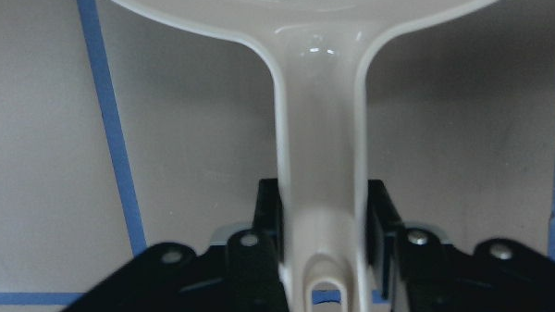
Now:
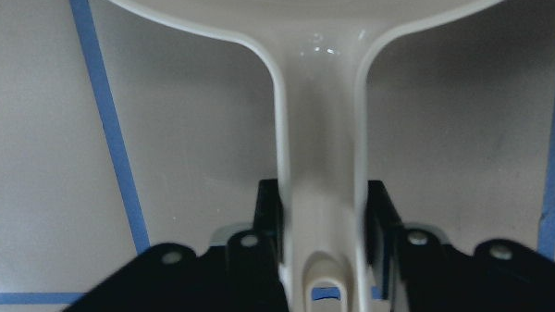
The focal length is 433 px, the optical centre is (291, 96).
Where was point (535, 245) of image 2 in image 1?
[545, 245]
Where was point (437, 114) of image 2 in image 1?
[441, 108]
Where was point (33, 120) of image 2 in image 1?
[37, 121]
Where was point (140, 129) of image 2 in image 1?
[142, 128]
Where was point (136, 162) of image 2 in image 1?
[138, 162]
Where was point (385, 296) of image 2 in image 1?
on the gripper
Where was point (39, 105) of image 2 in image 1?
[43, 105]
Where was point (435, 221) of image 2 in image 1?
[442, 221]
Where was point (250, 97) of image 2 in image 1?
[252, 94]
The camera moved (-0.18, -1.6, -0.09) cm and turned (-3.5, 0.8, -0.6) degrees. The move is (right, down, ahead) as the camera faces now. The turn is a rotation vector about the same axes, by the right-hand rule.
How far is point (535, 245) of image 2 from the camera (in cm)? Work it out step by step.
Match in image 1: (545, 245)
Lens distortion: small
With the camera's turn undone = (545, 245) rotated by (3.5, -0.8, 0.6) degrees = (531, 217)
Shift in y = 217 - 245 = -28 px
Pixels from centre = 217 - 96 = 121 px
Depth = (focal length × move down - pixels from centre × move ahead) / shift = (433 × (-1.6) - 121 × (-0.09)) / (-28) = (-692.8 - (-10.89)) / (-28) = -681.91 / (-28) = 24.4 cm
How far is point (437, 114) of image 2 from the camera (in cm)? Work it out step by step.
Match in image 1: (441, 108)
Lens distortion: small
With the camera's turn undone = (441, 108) rotated by (3.5, -0.8, 0.6) degrees = (434, 83)
Shift in y = 83 - 114 = -31 px
Pixels from centre = 83 - 96 = -13 px
Depth = (focal length × move down - pixels from centre × move ahead) / shift = (433 × (-1.6) - (-13) × (-0.09)) / (-31) = (-692.8 - 1.17) / (-31) = -693.97 / (-31) = 22.4 cm
